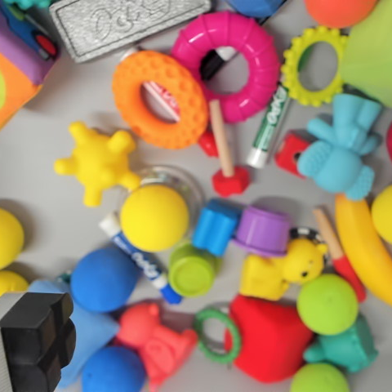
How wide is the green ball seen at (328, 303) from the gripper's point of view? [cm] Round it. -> 6cm
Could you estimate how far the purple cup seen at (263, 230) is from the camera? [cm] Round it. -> 39cm
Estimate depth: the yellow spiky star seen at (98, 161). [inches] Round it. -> 14in
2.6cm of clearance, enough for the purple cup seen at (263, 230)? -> no
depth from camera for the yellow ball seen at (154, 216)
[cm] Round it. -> 36cm
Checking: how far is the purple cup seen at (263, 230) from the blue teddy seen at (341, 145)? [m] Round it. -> 0.10m
